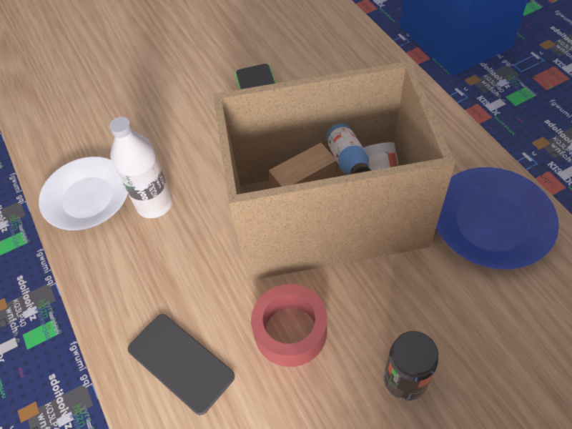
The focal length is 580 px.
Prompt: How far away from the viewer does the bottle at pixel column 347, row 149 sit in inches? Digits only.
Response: 33.3

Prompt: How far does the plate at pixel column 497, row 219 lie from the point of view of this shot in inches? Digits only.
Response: 37.6

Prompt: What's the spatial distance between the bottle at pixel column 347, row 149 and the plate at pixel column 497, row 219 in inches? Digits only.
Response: 11.8

